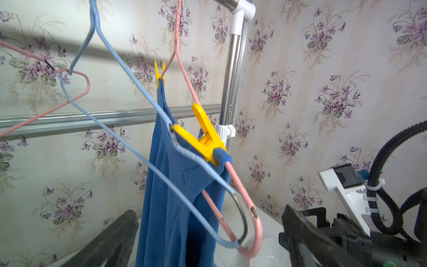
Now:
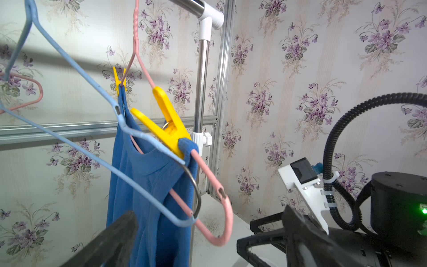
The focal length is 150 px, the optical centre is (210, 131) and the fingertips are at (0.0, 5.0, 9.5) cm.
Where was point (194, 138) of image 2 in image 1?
[219, 130]
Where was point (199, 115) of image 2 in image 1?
[225, 109]
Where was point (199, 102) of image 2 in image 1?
[226, 97]
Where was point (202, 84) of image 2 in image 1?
[230, 79]
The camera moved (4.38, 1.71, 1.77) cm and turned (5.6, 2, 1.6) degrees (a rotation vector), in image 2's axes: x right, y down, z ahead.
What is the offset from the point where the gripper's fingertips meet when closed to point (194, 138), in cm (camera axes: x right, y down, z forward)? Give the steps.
Same point in image 1: (219, 130)
Lens distortion: small
Corrected for the turn = (219, 130) rotated by (-5.6, -2, -1.6) degrees = (214, 145)
Disparity in x = 214 - 194 = 20 px
Pixels from centre = 214 - 210 = 4 px
Depth = (focal length × move right - pixels from centre × move ahead) / disparity = (150 × 4.38 - 4 × 1.77) / 20 = (657 - 7.08) / 20 = 649.92 / 20 = 32.5 cm
Right of the camera ≈ -3.6 cm
Down from the camera ≈ 1.4 cm
From the fingertips = (right, down, depth) - fingertips = (-3.6, 1.4, 32.5) - (0.0, 5.0, 9.5) = (-3.6, -3.6, 23.0) cm
Between the fingers? no
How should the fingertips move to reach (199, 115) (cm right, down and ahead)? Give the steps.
Same point in image 1: (225, 109)
Lens distortion: small
Corrected for the turn = (225, 109) rotated by (-5.6, -2, -1.6) degrees = (219, 124)
Disparity in x = 219 - 199 = 20 px
Pixels from centre = 219 - 210 = 9 px
Depth = (focal length × move right - pixels from centre × move ahead) / disparity = (150 × 4.38 - 9 × 1.77) / 20 = (657 - 15.93) / 20 = 641.07 / 20 = 32.1 cm
Right of the camera ≈ -2.5 cm
Down from the camera ≈ -3.3 cm
From the fingertips = (right, down, depth) - fingertips = (-2.5, -3.3, 32.1) - (0.0, 5.0, 9.5) = (-2.5, -8.3, 22.6) cm
Between the fingers? no
